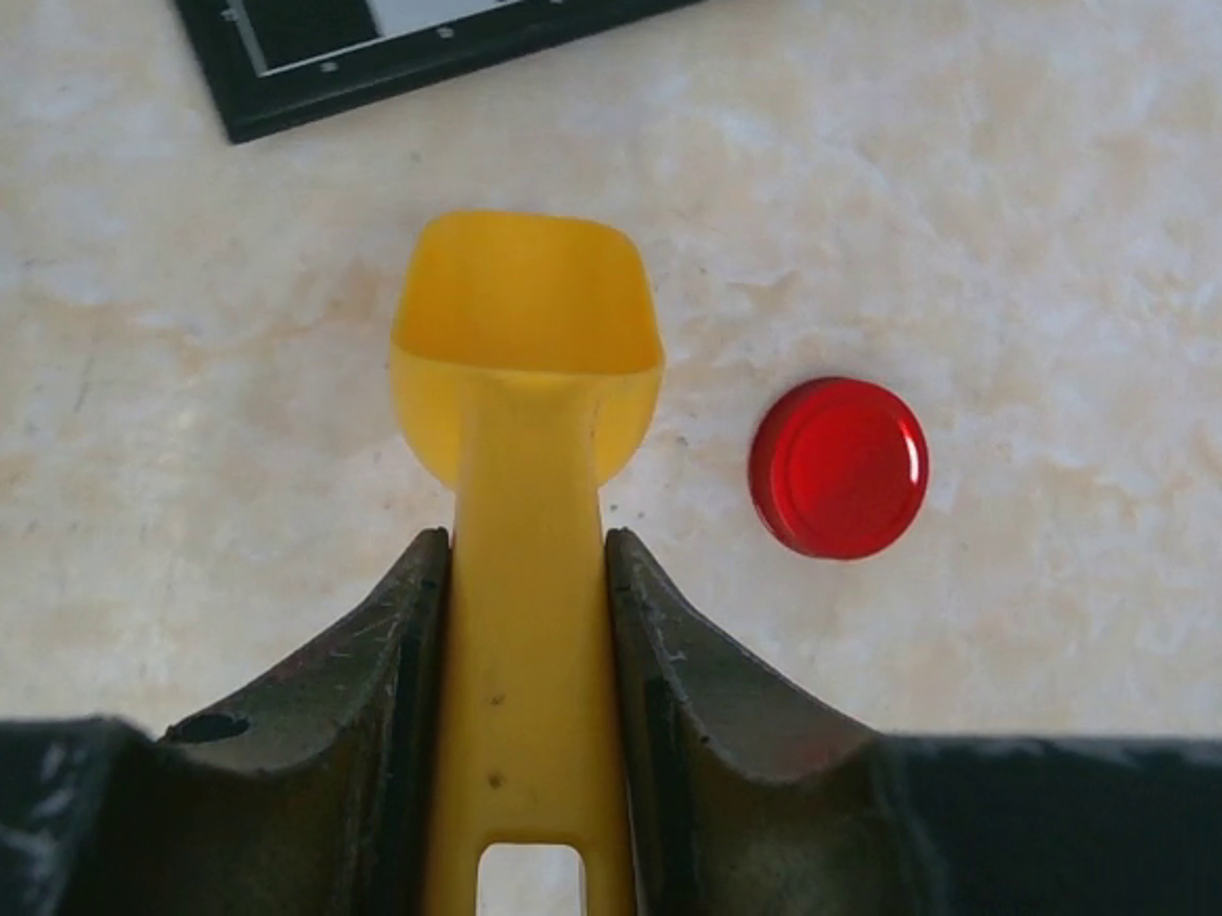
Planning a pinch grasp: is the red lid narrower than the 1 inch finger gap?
no
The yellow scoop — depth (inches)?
Looks like 8.5 inches.
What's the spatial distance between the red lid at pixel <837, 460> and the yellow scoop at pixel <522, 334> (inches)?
The distance is about 5.7 inches.
